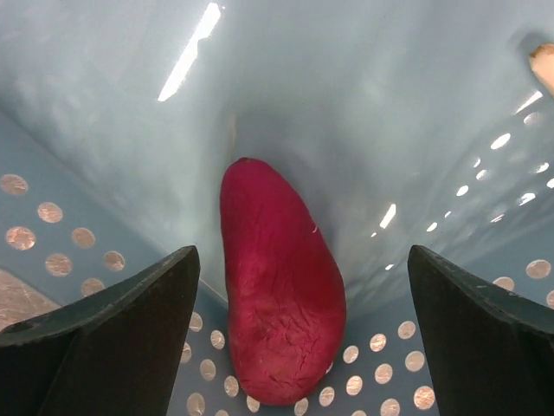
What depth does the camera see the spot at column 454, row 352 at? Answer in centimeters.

10.0 cm

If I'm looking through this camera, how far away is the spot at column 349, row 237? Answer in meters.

0.163 m

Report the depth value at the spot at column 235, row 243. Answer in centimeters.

13.8 cm

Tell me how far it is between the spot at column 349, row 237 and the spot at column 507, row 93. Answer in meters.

0.082 m

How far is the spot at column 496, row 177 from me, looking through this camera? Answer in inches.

5.6 in

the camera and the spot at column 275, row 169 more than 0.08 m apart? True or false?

true

